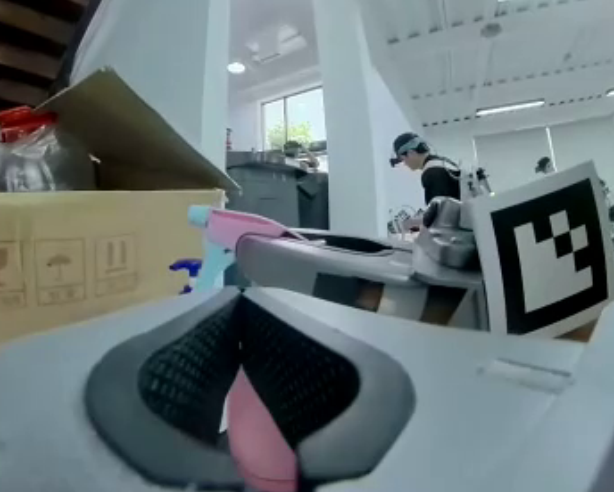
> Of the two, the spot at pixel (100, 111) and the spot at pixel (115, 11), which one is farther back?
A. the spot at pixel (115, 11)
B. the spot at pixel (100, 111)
A
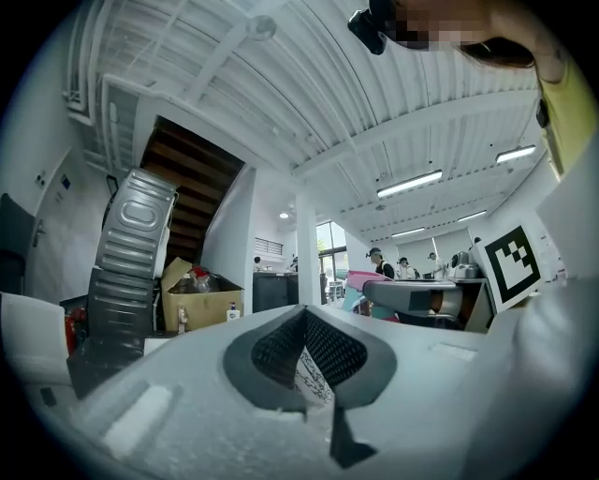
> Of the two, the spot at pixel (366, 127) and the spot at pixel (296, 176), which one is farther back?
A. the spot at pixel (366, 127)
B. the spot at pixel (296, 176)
B
